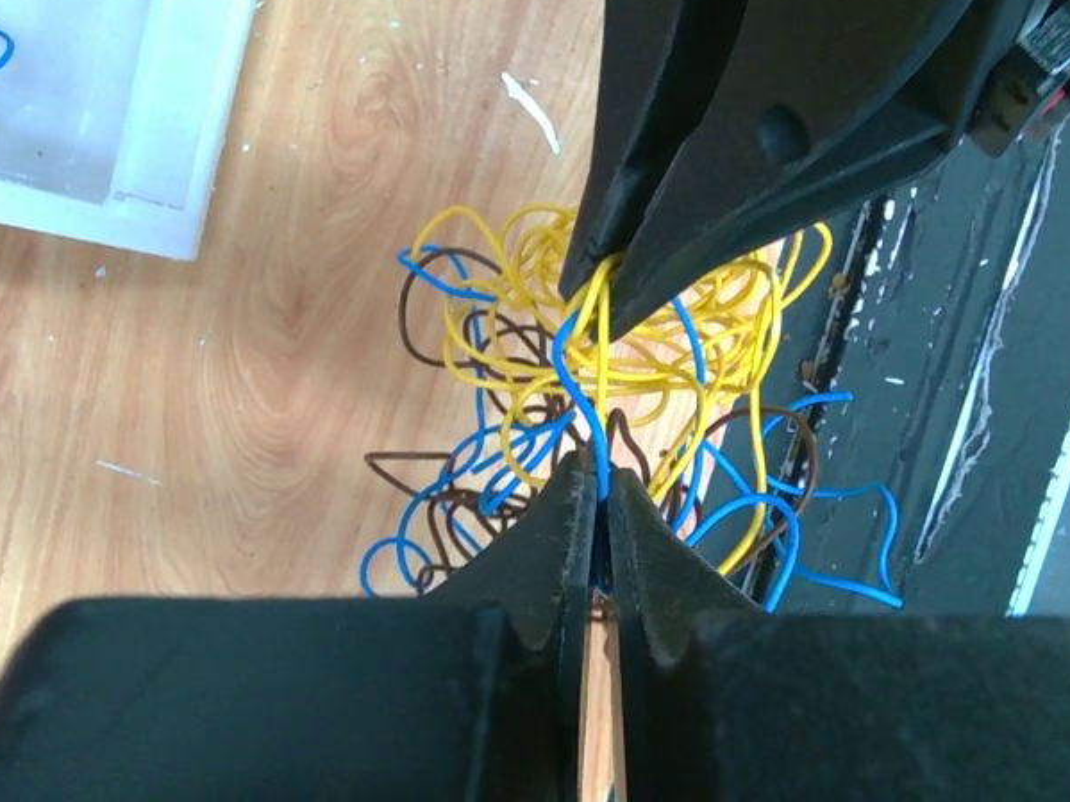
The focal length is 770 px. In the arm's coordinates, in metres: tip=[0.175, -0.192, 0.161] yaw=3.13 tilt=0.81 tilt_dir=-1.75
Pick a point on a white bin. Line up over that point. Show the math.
White bin: at (77, 158)
Spot straight below the gripper: (538, 397)
Offset right in the image ≈ -0.156 m
Offset up in the image ≈ 0.082 m
Image right, in the arm's axes = (cos(yaw), sin(yaw)) = (cos(3.13), sin(3.13)) = (-1.000, 0.012)
Image up, in the arm's axes = (-sin(yaw), cos(yaw)) = (-0.012, -1.000)
Move = offset right × image right + offset up × image up = -0.156 × (-1.000, 0.012) + 0.082 × (-0.012, -1.000) = (0.155, -0.084) m
Goal = tip + move = (0.175, -0.192) + (0.155, -0.084) = (0.330, -0.276) m
Length of the move = √(0.155² + (-0.084)²) = 0.176 m
Lined up to begin with (within 0.02 m)? 0.176 ≥ 0.02, so no
